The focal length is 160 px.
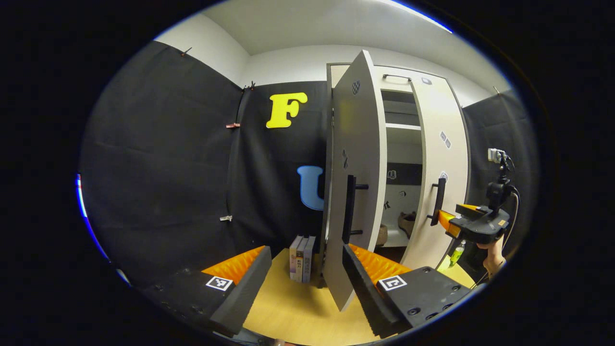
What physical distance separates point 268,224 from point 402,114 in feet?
3.798

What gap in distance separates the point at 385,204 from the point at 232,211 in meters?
0.993

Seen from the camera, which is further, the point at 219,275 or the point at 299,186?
the point at 299,186

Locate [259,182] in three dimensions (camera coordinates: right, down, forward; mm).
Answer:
(-326, 59, 1034)

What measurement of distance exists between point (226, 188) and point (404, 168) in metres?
1.107

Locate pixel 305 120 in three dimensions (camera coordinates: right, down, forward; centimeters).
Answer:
(-0.5, -41.9, 99.4)

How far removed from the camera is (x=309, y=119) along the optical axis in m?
0.990

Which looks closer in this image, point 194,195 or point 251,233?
point 194,195

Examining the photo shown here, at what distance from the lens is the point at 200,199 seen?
0.753 m

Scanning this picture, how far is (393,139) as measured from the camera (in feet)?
1.976

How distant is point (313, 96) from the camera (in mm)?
982

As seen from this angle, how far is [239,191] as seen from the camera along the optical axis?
3.357ft

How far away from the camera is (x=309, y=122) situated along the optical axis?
0.990 meters

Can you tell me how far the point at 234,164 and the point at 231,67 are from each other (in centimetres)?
105.2

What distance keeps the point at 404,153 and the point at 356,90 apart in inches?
20.34

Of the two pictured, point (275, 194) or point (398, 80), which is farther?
point (275, 194)

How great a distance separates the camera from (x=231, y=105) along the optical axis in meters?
0.964

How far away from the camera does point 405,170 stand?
2.123 ft

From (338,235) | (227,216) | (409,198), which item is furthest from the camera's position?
(227,216)

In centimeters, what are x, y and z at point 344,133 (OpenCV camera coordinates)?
(10.2, -12.5, 38.4)

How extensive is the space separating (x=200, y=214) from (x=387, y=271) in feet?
3.205

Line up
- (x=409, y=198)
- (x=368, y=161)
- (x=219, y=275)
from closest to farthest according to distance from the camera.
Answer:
(x=219, y=275) < (x=368, y=161) < (x=409, y=198)

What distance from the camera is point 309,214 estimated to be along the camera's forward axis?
3.301 feet
